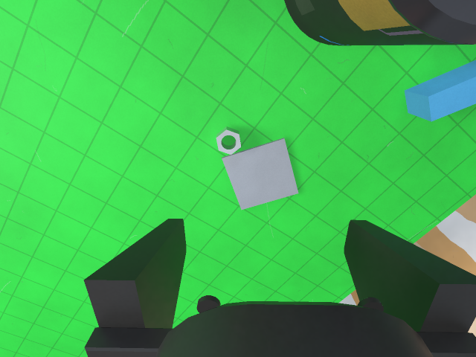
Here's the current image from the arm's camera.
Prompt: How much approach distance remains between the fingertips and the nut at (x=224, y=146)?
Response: 8.8 centimeters

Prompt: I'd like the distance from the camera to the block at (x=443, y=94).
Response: 15.9 centimeters

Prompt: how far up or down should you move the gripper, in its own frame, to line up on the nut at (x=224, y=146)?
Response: Up 1.1 centimeters

